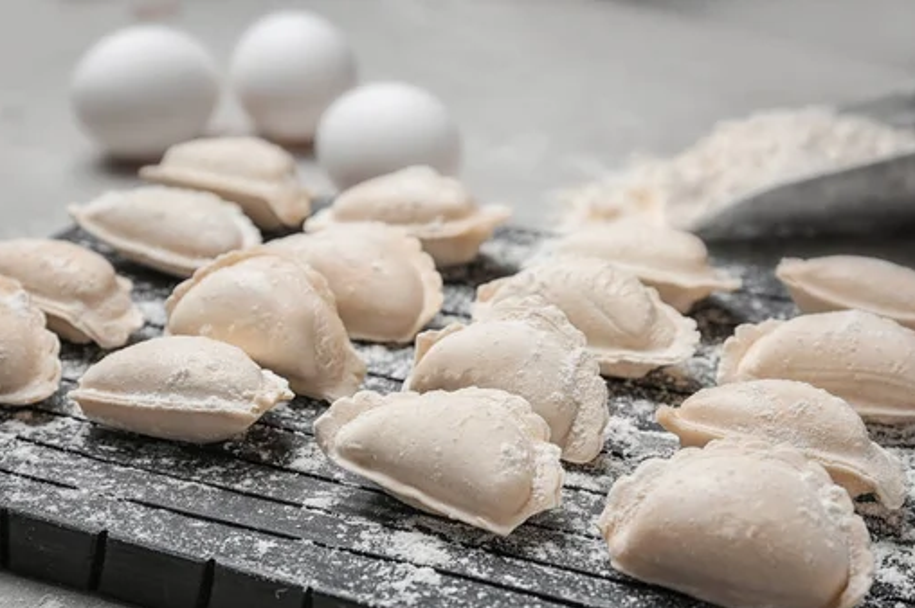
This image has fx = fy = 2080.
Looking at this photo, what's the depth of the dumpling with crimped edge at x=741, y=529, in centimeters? 49.3 cm.
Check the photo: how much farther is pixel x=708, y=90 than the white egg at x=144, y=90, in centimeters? 15.1 cm.
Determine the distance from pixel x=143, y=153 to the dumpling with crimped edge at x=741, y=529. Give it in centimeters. 38.7 cm.
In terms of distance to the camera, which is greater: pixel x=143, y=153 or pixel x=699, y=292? Pixel x=143, y=153.
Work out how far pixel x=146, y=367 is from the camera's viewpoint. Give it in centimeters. 55.1 cm.
